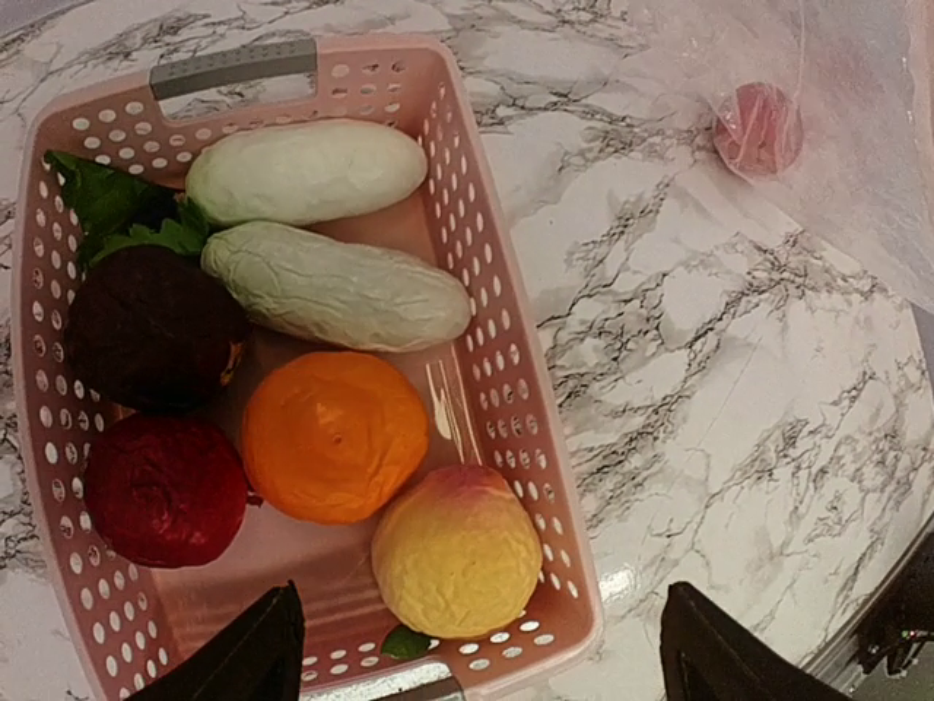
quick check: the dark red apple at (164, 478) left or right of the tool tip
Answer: left
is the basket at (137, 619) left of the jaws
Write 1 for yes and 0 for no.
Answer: 1
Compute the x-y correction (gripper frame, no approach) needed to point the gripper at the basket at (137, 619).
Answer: left: 162 mm / down: 97 mm
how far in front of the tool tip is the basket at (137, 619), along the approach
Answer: 43 mm
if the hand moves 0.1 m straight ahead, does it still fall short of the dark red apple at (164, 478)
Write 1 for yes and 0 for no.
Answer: 0
